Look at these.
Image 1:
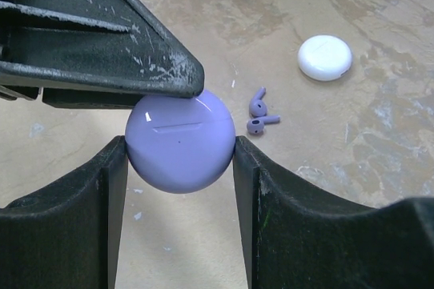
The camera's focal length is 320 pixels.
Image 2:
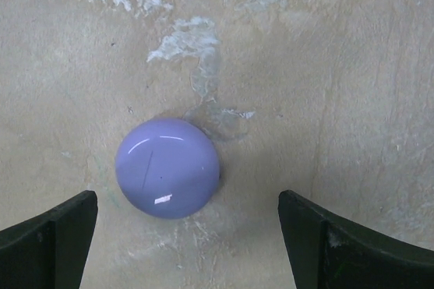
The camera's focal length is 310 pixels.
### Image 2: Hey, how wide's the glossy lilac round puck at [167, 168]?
1.9 inches

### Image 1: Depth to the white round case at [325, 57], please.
11.6 inches

